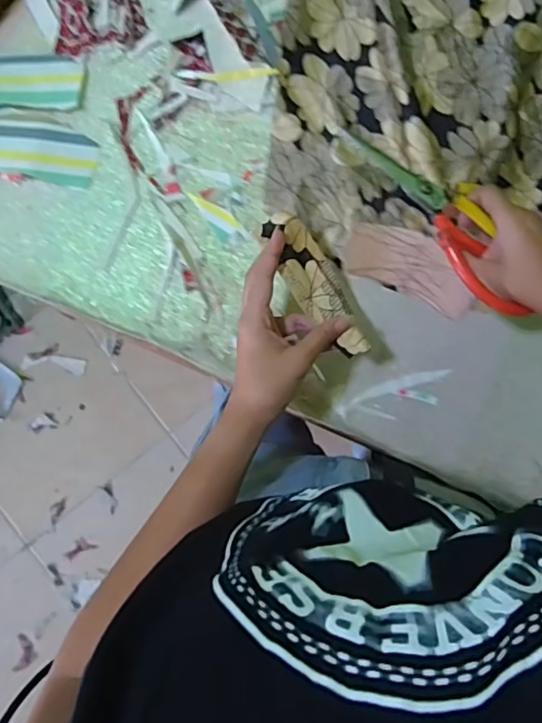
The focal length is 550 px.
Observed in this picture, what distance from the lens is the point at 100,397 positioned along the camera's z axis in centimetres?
131.5

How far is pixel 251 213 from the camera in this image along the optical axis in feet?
1.678

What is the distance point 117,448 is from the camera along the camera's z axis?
1.317 m

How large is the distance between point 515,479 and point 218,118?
0.437 meters

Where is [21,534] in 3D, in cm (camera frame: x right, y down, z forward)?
(-55.8, 37.5, 133.7)

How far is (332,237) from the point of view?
1.663ft

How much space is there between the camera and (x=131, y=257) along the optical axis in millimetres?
525

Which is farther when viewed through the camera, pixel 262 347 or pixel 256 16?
pixel 256 16

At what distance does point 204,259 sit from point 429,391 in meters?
0.246

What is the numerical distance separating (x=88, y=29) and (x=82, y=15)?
0.012 metres

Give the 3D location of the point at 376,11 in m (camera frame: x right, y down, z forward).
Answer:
(0.100, -0.331, 0.476)

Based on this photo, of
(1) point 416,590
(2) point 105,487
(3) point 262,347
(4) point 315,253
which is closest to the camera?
(1) point 416,590

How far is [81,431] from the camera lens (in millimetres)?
1310

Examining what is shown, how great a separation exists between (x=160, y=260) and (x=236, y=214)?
0.085 metres

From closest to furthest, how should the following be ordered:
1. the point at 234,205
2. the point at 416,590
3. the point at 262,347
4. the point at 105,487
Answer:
the point at 416,590, the point at 262,347, the point at 234,205, the point at 105,487

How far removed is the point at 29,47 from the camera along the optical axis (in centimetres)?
51.0

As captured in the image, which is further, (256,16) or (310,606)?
(256,16)

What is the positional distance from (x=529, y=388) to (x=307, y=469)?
0.730 feet

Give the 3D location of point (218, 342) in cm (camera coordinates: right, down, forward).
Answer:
(-4.8, -2.2, 52.4)

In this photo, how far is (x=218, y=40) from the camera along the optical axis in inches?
18.73

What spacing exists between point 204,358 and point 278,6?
0.343 m

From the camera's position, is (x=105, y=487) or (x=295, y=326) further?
(x=105, y=487)

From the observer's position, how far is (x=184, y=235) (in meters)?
0.515
